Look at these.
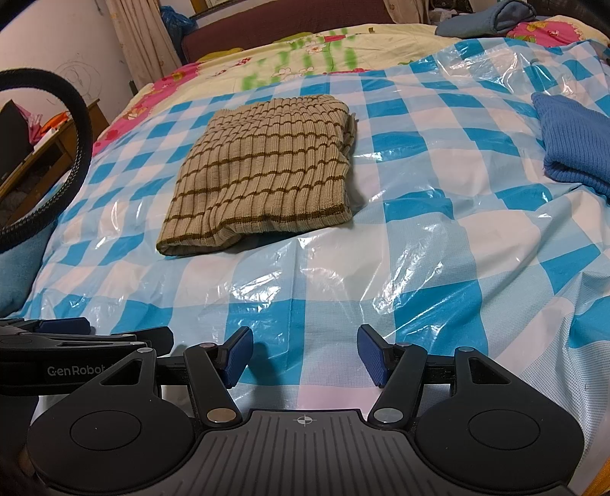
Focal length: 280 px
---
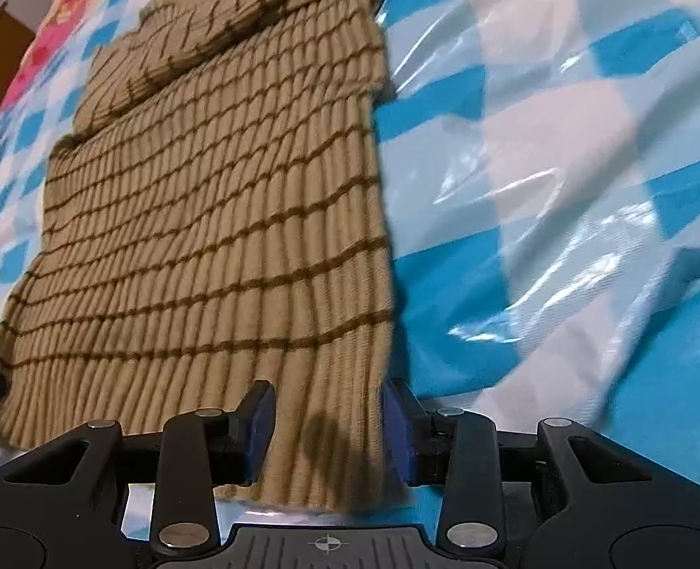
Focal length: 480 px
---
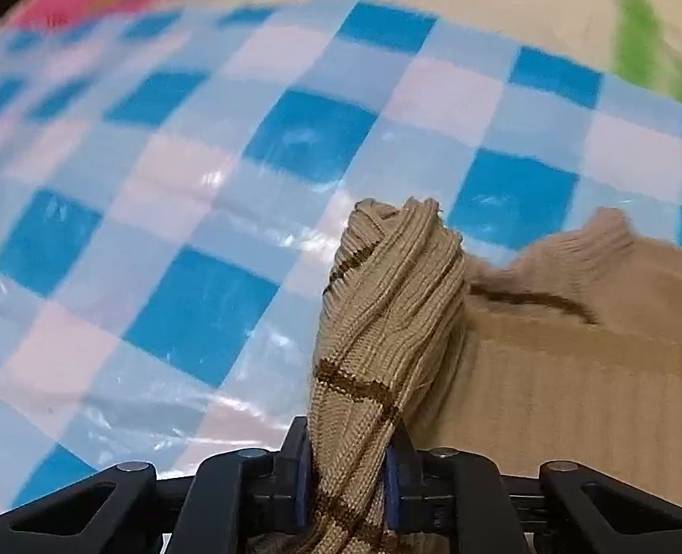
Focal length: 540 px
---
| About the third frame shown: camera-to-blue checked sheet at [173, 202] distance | 0.276 metres |
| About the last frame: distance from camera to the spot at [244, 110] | 0.300 metres |
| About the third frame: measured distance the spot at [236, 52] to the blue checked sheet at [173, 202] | 0.124 metres |
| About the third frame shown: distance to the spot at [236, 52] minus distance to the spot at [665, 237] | 0.105 metres |
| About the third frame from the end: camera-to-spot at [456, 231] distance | 0.171 metres |
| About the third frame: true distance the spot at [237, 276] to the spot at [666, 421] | 0.192 metres |
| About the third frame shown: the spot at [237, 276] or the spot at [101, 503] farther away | The spot at [237, 276] |
